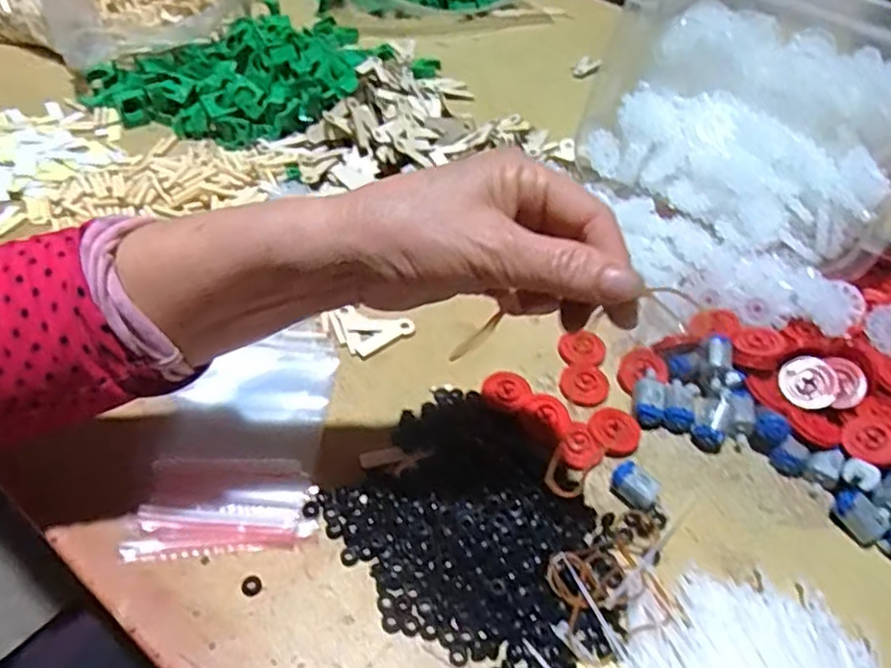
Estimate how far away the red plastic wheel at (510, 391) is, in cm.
42.2
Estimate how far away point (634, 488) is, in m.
0.38
